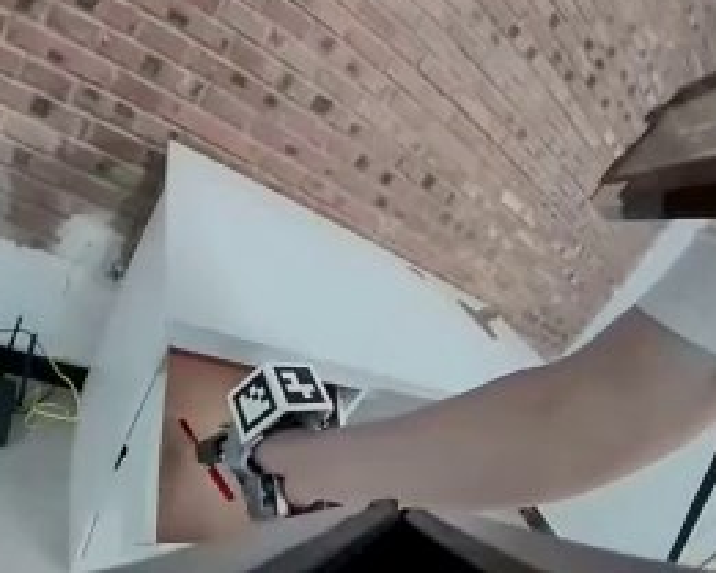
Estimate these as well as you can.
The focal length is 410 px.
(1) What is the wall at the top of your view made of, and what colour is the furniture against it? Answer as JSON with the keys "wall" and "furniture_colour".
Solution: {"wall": "brick", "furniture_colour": "white"}
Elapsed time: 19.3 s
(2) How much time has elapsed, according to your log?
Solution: The elapsed time is 19.3 s.
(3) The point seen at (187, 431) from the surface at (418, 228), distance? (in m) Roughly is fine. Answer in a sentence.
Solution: The segment joining the point seen at (187, 431) and the surface at (418, 228) has a length of 0.90 meters.
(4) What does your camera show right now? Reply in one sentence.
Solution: A person's bare arm reaches into a white piece of furniture beside a brick wall, with a device bearing black-and-white square markers at the hand.
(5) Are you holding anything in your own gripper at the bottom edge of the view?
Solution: Nothing that can be seen.
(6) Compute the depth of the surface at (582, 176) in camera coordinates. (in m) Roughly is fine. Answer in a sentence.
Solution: Along the camera's viewing axis, the surface at (582, 176) is 1.37 meters out.
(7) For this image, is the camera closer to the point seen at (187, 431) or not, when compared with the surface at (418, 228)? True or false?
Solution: True
